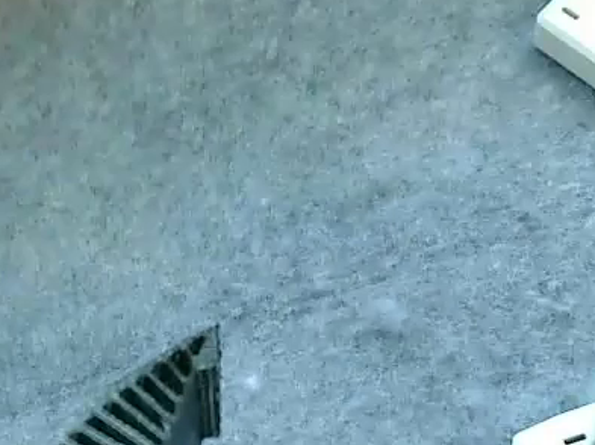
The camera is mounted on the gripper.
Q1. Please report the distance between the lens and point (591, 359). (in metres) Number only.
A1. 0.244

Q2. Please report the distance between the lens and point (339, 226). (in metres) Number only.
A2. 0.281

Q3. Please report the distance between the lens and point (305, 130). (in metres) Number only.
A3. 0.297

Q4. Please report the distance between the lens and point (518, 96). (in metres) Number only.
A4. 0.279

